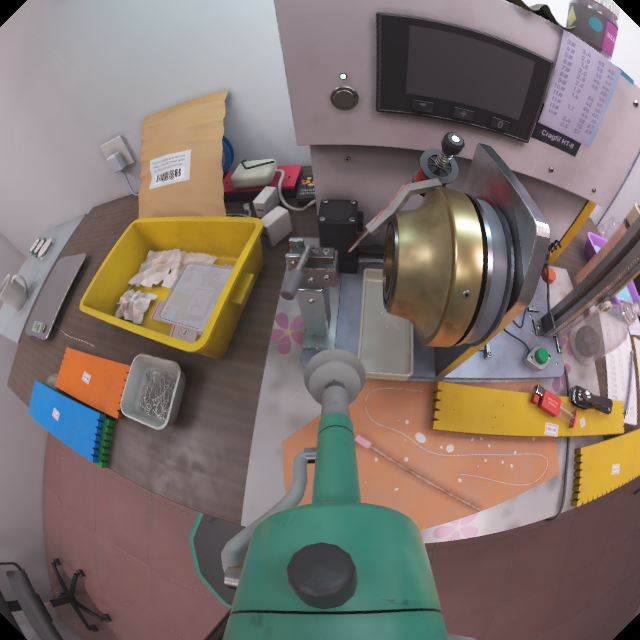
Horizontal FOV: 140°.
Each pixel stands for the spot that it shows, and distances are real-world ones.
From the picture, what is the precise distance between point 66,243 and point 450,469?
1.045 metres

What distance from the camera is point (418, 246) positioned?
0.452ft

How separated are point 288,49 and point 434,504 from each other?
41.8 centimetres

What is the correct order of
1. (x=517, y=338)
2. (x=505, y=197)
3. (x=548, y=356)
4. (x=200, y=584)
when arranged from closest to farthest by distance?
(x=505, y=197), (x=548, y=356), (x=517, y=338), (x=200, y=584)

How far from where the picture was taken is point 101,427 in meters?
0.241

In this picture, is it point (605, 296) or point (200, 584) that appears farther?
point (200, 584)

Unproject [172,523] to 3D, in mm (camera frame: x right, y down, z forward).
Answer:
(-639, 881, 760)

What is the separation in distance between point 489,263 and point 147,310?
0.411 meters

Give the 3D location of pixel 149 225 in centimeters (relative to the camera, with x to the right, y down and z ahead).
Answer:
(-27.3, -15.1, 33.7)

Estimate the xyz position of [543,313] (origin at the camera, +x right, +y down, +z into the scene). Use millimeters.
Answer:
(313, -9, 272)

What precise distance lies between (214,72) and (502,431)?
0.670 metres

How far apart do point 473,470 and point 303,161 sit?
1.894 ft

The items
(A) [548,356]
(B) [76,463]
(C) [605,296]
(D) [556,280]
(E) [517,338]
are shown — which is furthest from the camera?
(B) [76,463]

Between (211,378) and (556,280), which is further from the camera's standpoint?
(556,280)

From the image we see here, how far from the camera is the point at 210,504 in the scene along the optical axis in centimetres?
21.5

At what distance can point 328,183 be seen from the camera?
261mm

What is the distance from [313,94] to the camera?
0.507 feet

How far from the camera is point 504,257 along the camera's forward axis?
11.7 centimetres

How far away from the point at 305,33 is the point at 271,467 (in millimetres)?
380

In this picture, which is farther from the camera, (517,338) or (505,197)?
(517,338)

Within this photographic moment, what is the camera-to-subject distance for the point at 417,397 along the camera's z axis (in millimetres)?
253

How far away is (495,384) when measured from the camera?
247 millimetres

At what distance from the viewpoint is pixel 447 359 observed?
8.77 inches
